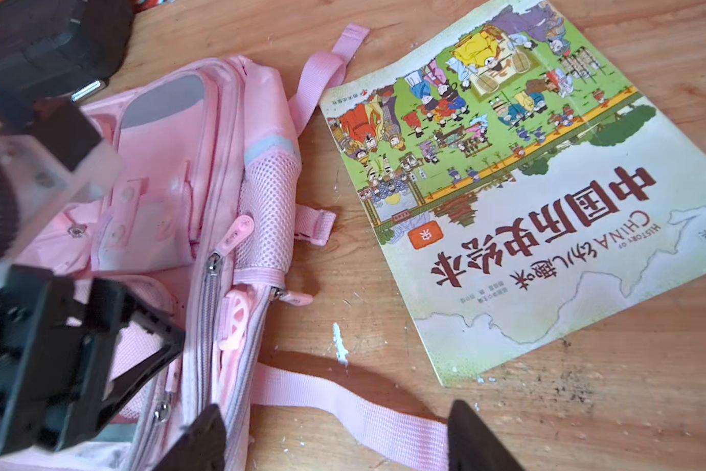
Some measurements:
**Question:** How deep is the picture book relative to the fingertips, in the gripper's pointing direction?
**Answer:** About 6.0 inches

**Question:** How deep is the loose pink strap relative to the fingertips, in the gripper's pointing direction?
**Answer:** About 3.3 inches

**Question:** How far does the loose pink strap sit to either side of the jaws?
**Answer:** 0.5 inches to the right

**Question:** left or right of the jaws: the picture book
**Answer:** Right

